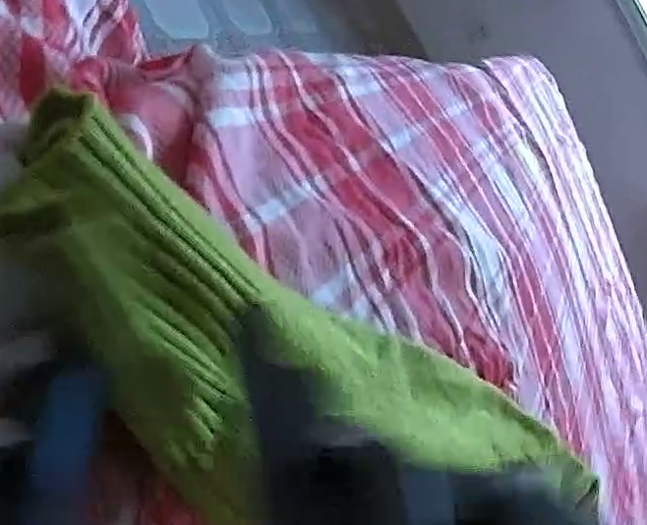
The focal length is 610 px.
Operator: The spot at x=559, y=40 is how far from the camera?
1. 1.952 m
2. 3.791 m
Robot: 1
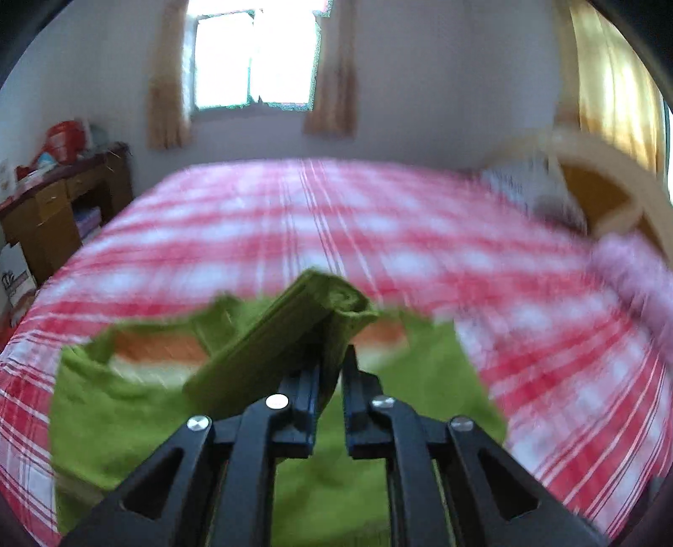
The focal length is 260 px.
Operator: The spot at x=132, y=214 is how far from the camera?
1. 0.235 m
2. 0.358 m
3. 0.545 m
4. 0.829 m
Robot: 3
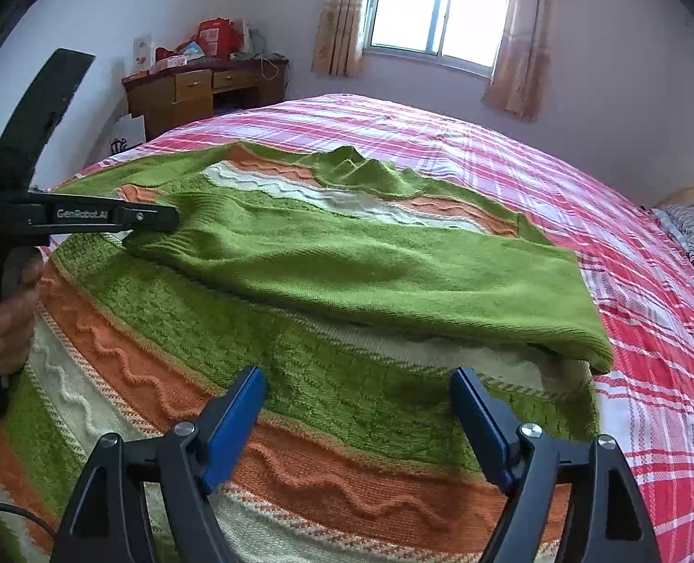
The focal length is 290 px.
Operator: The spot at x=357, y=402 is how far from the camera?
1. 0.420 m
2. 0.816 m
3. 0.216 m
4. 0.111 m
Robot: 4
